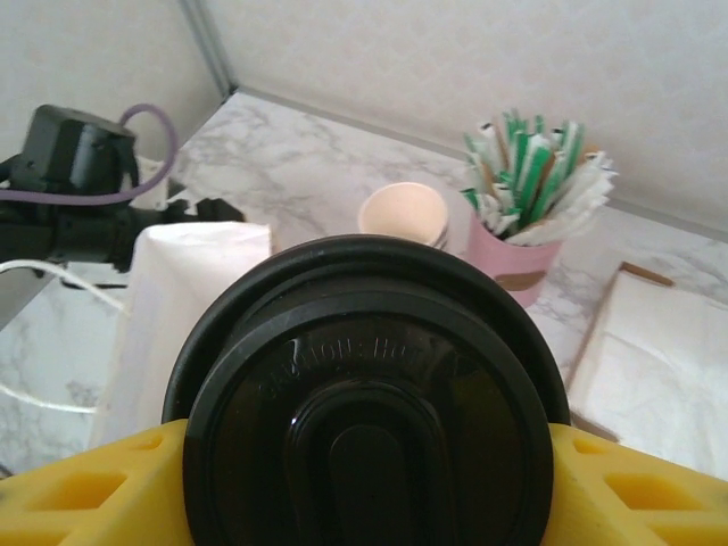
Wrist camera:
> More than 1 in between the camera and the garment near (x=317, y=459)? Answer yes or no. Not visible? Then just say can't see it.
can't see it
> Point to a takeout coffee. Not visible? Then just say can't see it.
(x=364, y=377)
